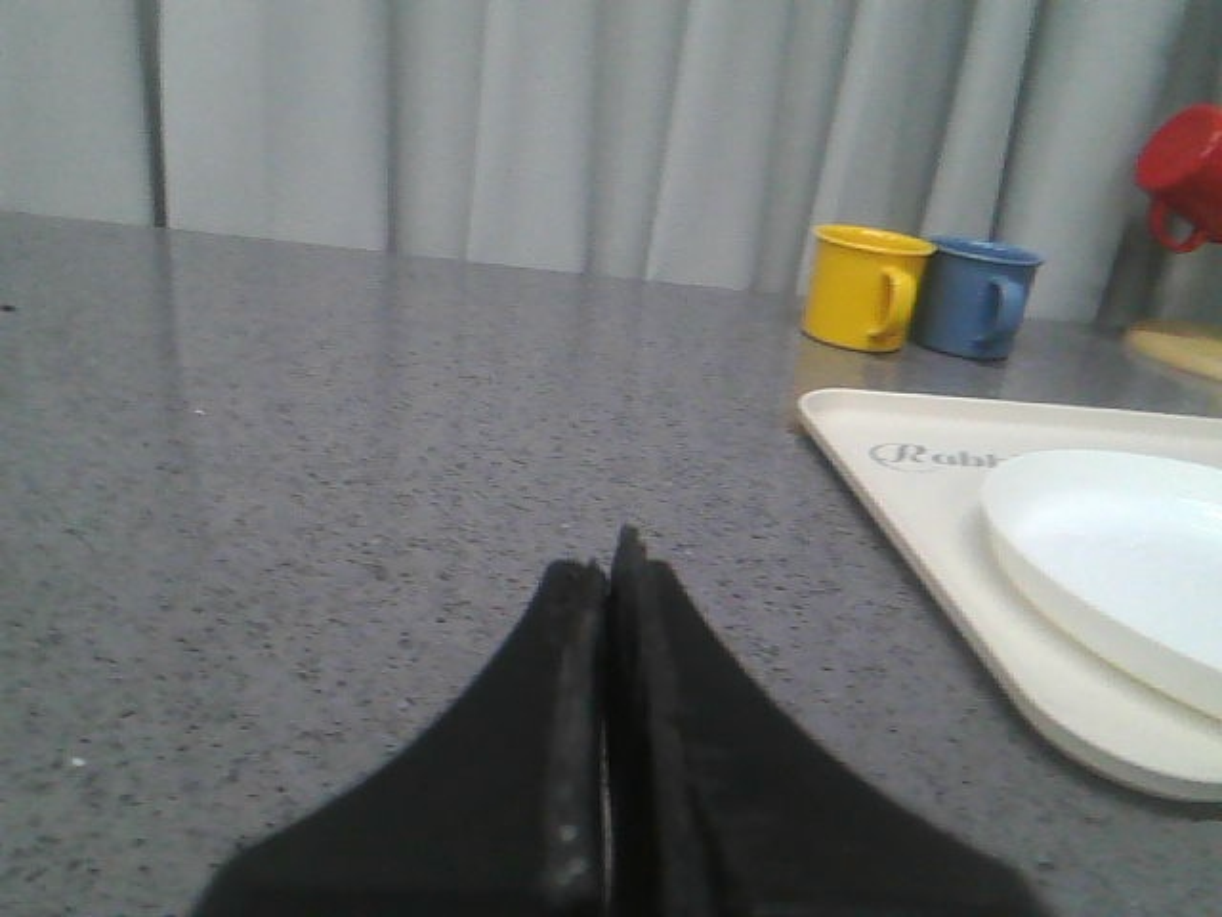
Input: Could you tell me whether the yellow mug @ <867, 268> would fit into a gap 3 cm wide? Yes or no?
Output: No.
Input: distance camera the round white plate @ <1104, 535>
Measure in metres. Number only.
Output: 0.36
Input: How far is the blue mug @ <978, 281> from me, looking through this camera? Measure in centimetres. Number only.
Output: 59
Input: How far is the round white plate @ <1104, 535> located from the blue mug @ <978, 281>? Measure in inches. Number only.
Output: 10
